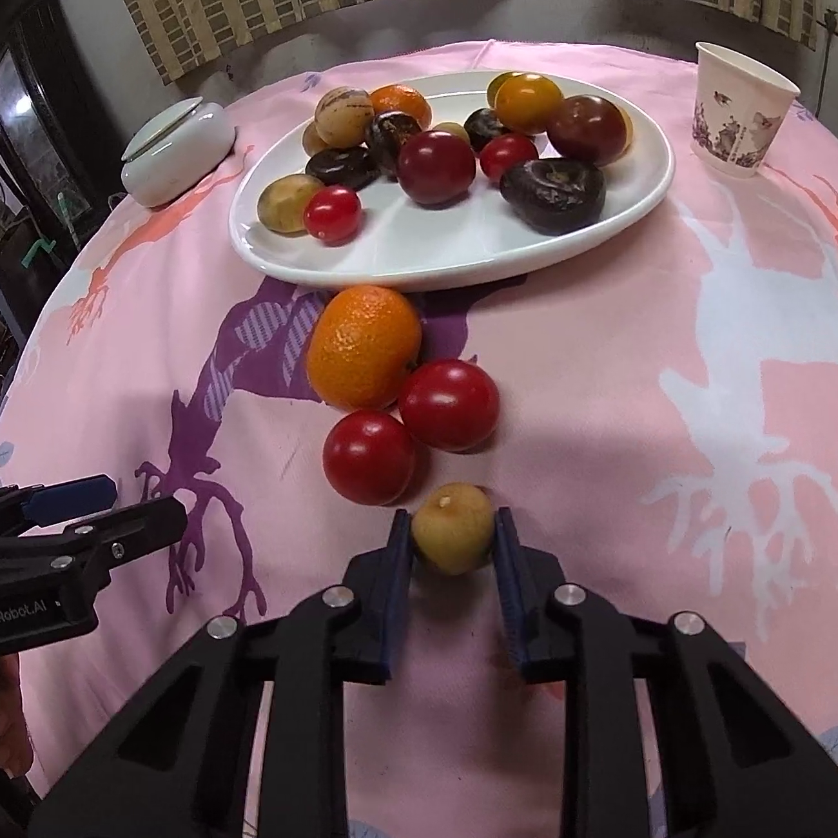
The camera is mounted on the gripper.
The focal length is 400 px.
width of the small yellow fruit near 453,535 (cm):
2.4
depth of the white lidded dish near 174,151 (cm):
24.2
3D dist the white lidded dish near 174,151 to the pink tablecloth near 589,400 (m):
0.423
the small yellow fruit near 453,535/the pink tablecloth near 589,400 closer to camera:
small yellow fruit
